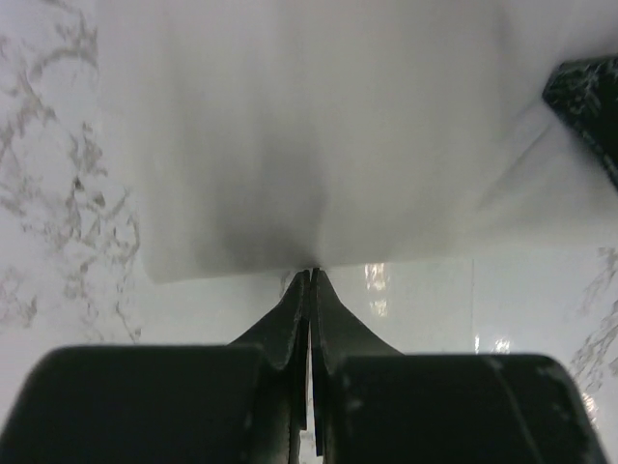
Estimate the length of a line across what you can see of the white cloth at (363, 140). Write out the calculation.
Real span ≈ 17.1 cm
Endpoints: (107, 140), (574, 140)
Span in the image = 574 − 107 = 467 px
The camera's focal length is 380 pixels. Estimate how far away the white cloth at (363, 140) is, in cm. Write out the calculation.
Distance from the camera = focal length × real span ÷ span in the image = 380 × 17.1 ÷ 467 = 13.9 cm
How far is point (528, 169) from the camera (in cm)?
14.6
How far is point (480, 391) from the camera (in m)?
0.031
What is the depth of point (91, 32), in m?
0.118
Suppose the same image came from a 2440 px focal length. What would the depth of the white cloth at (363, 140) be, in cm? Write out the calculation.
Distance from the camera = focal length × real span ÷ span in the image = 2440 × 17.1 ÷ 467 = 89.3 cm
